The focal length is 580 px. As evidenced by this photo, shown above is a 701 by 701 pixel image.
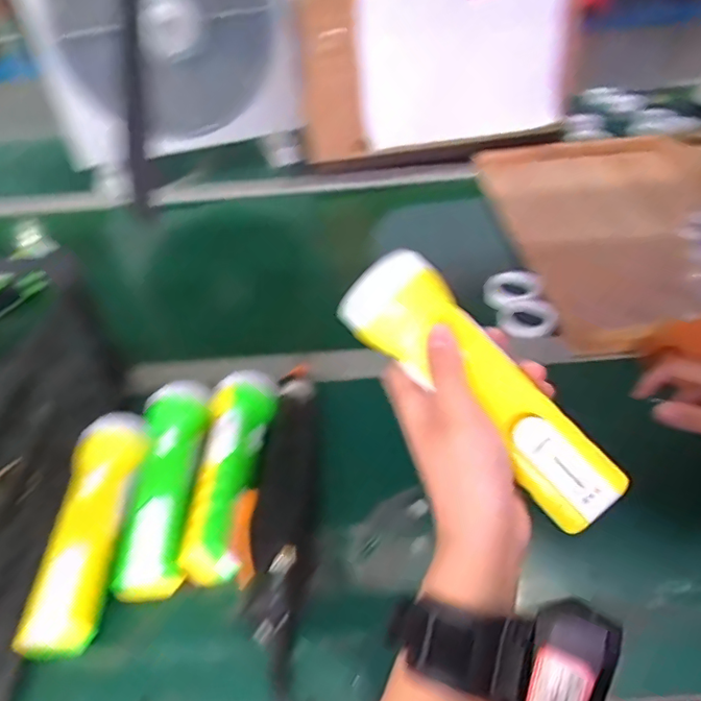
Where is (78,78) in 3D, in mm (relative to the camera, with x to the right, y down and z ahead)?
(-471, -471, 1011)

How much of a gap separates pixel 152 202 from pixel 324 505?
2.605ft

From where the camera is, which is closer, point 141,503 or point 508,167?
point 141,503

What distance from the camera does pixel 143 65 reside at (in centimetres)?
98.5

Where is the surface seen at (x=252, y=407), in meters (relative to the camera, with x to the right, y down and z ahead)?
(-0.084, 0.049, 0.502)

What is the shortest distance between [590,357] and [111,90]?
0.913m

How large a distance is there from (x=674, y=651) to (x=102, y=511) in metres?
0.412

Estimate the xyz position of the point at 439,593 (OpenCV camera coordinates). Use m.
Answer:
(0.042, 0.113, 0.273)

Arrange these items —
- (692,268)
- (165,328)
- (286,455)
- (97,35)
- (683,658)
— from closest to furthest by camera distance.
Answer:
(683,658) → (286,455) → (692,268) → (97,35) → (165,328)

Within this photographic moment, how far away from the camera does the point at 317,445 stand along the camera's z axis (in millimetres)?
515

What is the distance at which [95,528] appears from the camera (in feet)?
1.405

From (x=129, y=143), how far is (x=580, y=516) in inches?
41.25

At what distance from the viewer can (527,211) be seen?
1.097m

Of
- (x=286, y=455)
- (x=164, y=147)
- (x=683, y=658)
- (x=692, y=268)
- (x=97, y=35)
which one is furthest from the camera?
(x=164, y=147)

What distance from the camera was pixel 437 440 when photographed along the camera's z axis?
287mm

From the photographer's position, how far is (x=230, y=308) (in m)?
1.149

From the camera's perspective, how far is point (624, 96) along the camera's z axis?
1.285 meters

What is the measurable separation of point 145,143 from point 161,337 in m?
0.381

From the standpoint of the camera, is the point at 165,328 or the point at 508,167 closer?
the point at 508,167

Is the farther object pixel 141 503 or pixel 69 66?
pixel 69 66

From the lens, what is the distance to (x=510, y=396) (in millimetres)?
304

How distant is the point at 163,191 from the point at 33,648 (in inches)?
33.65

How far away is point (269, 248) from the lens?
1.057m
